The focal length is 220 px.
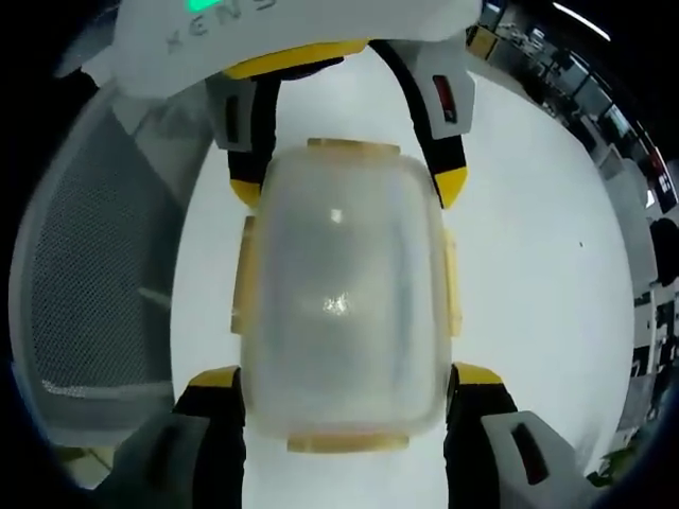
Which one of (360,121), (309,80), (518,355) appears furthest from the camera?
(309,80)

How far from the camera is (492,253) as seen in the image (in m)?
0.205

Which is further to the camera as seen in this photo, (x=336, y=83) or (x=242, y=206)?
(x=336, y=83)

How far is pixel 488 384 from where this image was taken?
0.239 feet

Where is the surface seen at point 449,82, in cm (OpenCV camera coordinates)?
(4.5, -7.6, 6.4)

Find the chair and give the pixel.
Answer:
(96,286)

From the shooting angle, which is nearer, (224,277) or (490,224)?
(224,277)

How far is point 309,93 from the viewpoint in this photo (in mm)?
255

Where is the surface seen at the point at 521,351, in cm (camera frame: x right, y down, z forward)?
(19.9, 10.0, 17.6)

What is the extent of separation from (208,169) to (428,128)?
232 millimetres

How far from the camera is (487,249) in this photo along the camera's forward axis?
20.6cm

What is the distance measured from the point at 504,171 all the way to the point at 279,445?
42.5 centimetres

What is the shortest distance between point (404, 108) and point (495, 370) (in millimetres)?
350

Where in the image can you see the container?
(345, 297)

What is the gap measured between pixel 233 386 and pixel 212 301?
0.387ft

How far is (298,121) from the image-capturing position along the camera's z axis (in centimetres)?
23.6

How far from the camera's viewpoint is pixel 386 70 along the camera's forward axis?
0.299 m

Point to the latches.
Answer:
(242, 276)

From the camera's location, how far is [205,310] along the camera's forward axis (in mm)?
169

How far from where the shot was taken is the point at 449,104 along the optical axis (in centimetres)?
7.6
